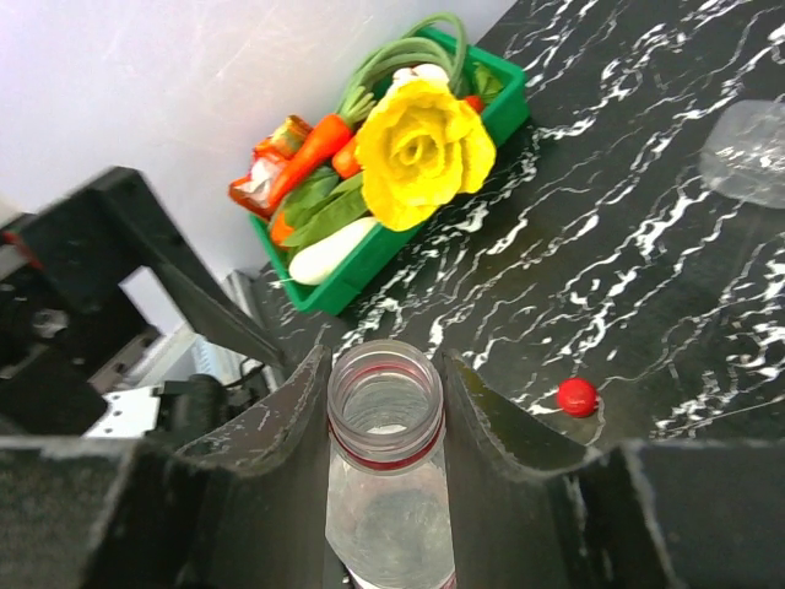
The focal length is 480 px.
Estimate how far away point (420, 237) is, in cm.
59.3
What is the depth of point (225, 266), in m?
0.795
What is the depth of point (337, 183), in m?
0.638
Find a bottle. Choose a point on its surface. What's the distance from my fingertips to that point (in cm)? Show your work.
Where the fingertips would meet: pixel (391, 362), depth ≈ 14.9 cm
Bottle: pixel (742, 153), depth ≈ 35.7 cm
Ahead = object depth - fingertip depth = 35.7 - 14.9 = 20.8 cm
Right of the fingertips ≈ 26.1 cm
Down from the fingertips ≈ -12.9 cm
Straight-line distance = √(ahead² + right² + down²) = √(20.8² + 26.1² + (-12.9)²) = 35.8 cm
